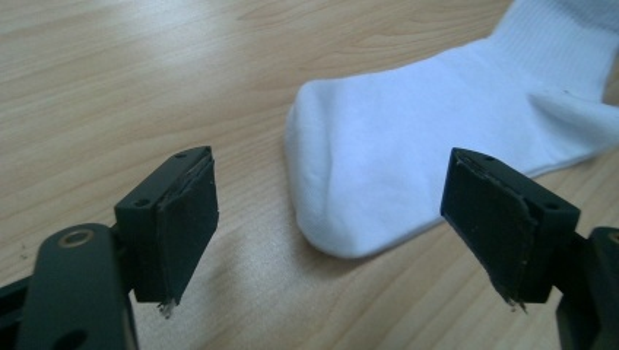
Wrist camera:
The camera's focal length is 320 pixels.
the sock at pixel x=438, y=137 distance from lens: 15.5 centimetres.
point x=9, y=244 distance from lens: 11.9 centimetres.
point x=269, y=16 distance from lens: 19.9 centimetres.
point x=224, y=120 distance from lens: 15.8 centimetres.
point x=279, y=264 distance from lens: 12.7 centimetres.
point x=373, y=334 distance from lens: 11.8 centimetres.
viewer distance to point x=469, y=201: 9.2 centimetres.
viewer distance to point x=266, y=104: 16.6 centimetres.
